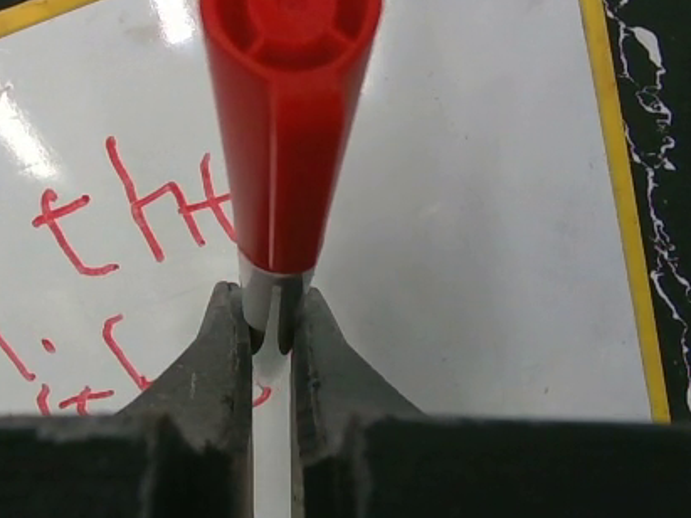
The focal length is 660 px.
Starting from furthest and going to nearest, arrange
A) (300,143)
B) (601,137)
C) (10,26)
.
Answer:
(601,137)
(10,26)
(300,143)

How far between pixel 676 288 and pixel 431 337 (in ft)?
0.45

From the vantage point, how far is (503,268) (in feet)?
0.68

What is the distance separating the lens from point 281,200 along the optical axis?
0.215 ft

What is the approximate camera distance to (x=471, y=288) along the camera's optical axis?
0.21m

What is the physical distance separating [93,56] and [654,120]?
0.27 meters

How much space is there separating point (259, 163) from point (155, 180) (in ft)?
0.43

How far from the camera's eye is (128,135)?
17.5 cm

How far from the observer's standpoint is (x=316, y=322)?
12.2 cm

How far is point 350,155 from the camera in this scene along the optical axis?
0.19 m

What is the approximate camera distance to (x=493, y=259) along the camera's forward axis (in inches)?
8.10

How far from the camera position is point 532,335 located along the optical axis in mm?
221

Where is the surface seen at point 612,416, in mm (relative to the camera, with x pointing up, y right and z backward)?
(-53, 90, -235)

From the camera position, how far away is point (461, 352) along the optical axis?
0.720 ft

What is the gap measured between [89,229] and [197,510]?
5.80 inches

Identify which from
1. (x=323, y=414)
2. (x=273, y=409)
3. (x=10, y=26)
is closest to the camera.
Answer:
(x=323, y=414)

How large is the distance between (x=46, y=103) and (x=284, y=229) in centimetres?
12.7

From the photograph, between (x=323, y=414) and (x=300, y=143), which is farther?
(x=323, y=414)

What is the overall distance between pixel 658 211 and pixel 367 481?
0.980 feet

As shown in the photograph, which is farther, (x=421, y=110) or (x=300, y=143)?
(x=421, y=110)

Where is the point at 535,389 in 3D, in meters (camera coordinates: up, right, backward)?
(-0.043, 0.063, -0.228)

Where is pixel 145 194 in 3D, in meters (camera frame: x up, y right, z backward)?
(0.018, -0.057, -0.181)

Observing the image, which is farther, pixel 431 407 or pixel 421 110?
pixel 431 407
